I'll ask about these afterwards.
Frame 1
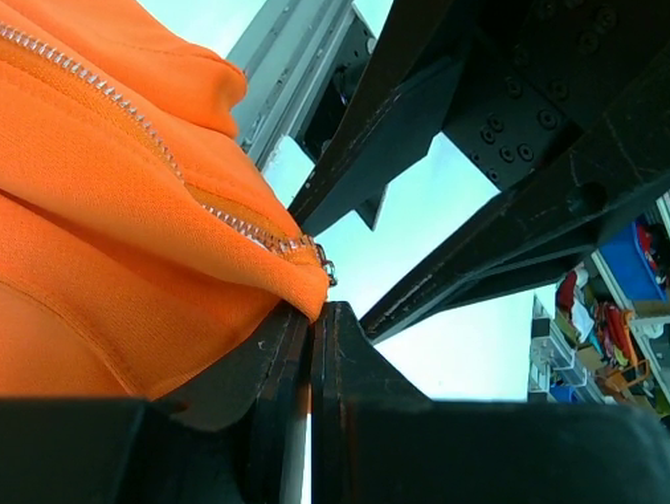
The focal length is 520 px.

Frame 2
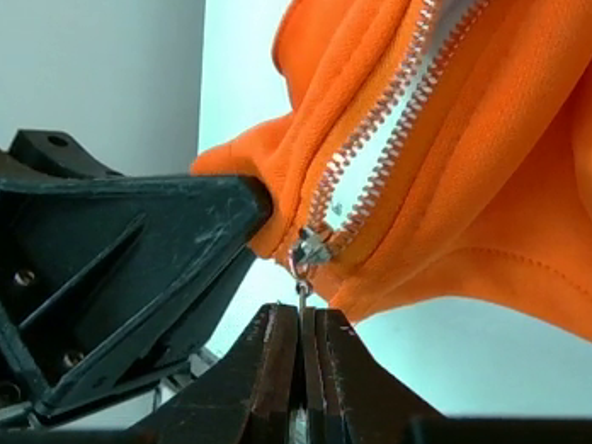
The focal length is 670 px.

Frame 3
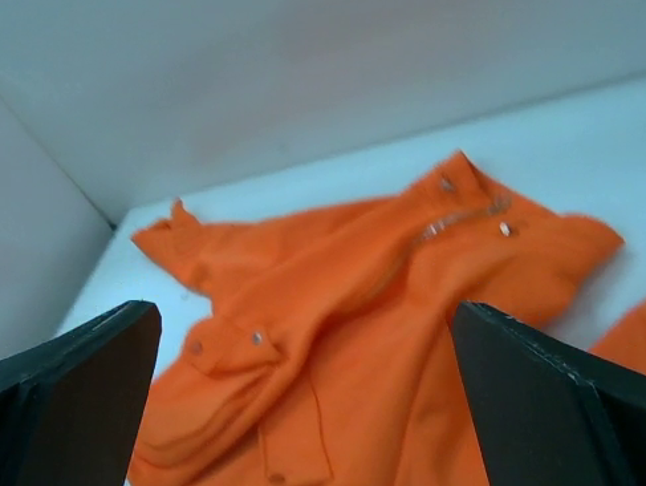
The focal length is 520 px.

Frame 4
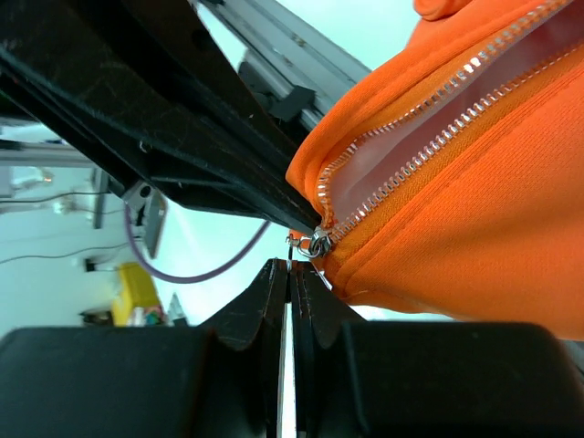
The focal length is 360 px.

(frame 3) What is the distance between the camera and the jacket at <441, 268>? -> 58.9 cm
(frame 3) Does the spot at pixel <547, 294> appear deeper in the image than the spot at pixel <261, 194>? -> no
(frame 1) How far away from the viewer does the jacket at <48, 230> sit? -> 13.4 cm
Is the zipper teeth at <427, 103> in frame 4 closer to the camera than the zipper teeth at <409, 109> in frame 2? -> yes
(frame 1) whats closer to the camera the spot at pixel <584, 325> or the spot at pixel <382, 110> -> the spot at pixel <382, 110>
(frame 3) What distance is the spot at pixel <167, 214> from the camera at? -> 107.6 cm
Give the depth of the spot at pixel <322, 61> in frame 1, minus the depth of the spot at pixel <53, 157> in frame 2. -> 23.9 cm
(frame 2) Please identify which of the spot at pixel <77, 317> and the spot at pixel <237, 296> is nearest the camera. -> the spot at pixel <77, 317>
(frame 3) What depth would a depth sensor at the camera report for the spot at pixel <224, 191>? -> 103.3 cm
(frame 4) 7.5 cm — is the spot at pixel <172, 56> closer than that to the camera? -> no
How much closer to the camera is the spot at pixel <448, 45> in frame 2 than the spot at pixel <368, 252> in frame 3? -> 52.8 cm
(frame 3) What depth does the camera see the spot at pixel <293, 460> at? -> 53.2 cm
